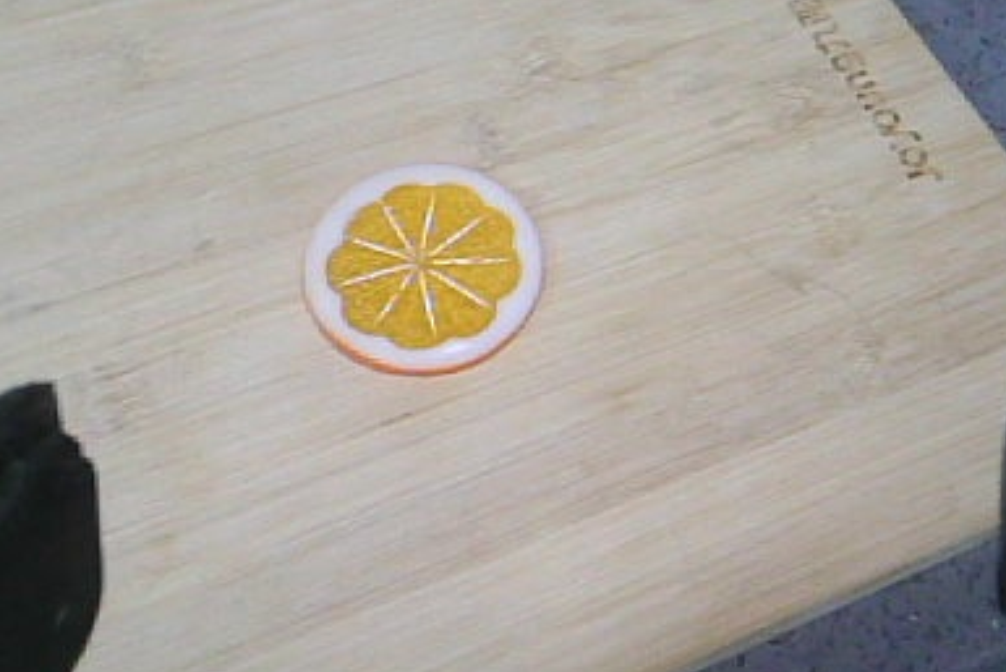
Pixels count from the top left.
A grasp on the orange @ (421, 262) requires a jaw opening of about 6 centimeters.
